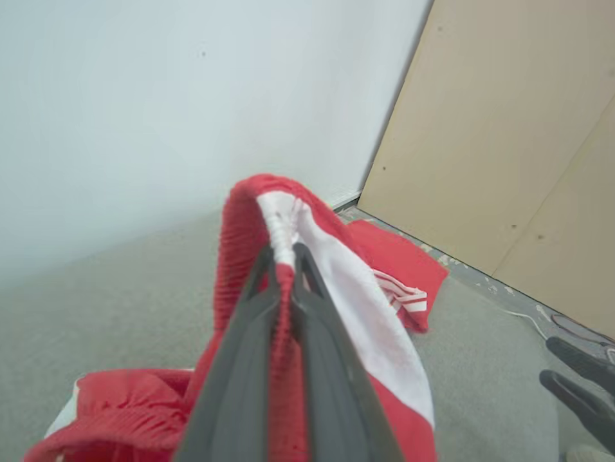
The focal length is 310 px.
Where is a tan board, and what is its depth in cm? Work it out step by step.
Location: (523, 60)
Endpoints: (420, 44), (582, 143)
Apparent span = sqrt((582 - 420)^2 + (143 - 44)^2) = 190 px
Actual span: about 50.5 cm
Depth = focal length * actual span / apparent span = 310 * 50.5 / 190 = 82.4 cm
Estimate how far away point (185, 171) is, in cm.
61.2
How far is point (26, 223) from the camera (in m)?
0.425
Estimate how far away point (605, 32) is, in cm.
63.8
